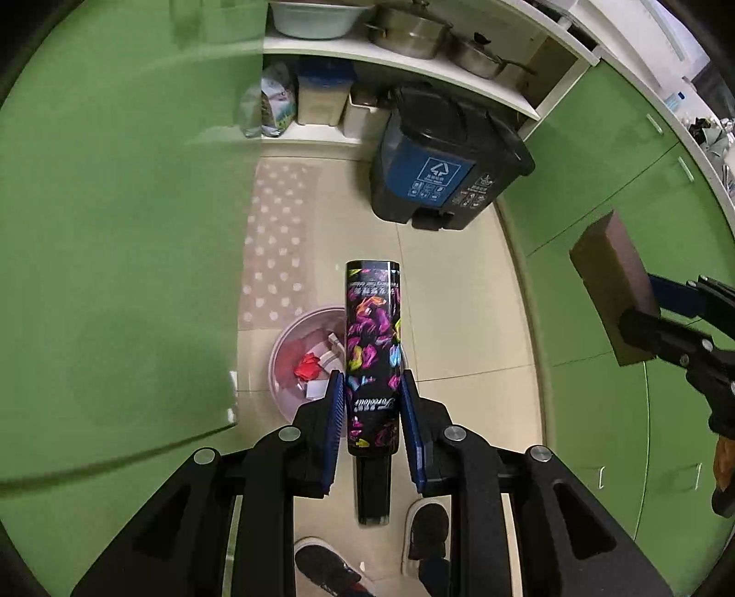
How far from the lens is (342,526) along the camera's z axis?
565 millimetres

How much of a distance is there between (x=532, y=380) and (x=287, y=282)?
0.852 meters

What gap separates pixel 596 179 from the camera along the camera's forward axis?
54.9 centimetres

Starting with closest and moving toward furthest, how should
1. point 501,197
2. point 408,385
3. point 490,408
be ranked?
point 408,385, point 490,408, point 501,197

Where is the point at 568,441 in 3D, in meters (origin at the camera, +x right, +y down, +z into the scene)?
(0.649, 0.424, 0.686)

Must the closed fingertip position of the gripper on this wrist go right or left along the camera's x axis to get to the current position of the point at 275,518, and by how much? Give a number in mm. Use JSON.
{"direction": "left", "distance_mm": 20}

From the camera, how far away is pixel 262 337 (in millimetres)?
670

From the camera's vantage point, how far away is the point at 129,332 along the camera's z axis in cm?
15.5

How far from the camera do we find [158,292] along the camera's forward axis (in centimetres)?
21.1

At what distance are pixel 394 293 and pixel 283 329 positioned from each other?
61.8cm

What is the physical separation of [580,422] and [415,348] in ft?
1.949

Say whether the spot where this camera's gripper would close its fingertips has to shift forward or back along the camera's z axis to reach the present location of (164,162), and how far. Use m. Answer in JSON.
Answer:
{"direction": "forward", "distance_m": 0.051}

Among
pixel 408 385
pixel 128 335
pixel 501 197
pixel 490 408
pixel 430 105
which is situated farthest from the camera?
pixel 501 197

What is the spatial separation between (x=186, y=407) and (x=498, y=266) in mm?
997

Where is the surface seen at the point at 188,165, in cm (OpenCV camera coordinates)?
(-21.0, -16.9, 24.5)

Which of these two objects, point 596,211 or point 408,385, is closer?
point 408,385

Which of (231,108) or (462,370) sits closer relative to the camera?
(231,108)

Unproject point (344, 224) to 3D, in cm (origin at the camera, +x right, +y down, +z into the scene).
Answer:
(-7.8, -26.6, 83.2)

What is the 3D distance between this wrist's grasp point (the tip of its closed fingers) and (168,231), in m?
0.251

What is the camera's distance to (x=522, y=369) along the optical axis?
0.843 m

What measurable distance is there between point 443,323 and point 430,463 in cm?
76.9

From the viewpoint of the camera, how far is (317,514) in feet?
1.843

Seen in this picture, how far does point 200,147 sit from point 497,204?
1.108 metres

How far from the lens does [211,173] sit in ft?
1.115

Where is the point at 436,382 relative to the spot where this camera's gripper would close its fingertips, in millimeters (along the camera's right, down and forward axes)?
(185, 160, 620)

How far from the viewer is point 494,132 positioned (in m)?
0.606

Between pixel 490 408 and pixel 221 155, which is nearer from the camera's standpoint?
pixel 221 155
